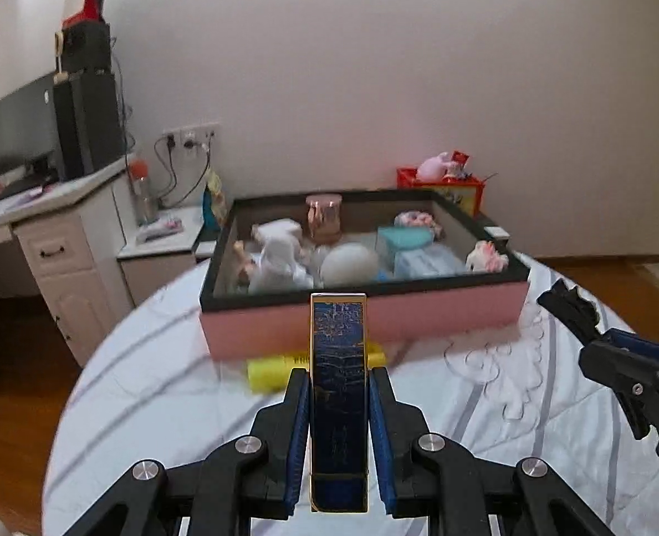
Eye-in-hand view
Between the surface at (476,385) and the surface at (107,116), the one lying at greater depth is the surface at (107,116).
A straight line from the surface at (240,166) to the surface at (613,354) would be 1.394 metres long.
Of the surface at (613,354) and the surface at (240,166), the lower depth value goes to the surface at (613,354).
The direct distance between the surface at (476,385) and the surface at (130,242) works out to 1.242 metres.
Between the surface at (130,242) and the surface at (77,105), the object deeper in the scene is the surface at (130,242).
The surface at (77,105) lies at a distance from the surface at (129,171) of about 0.373 metres.
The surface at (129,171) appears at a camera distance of 1.131 metres.
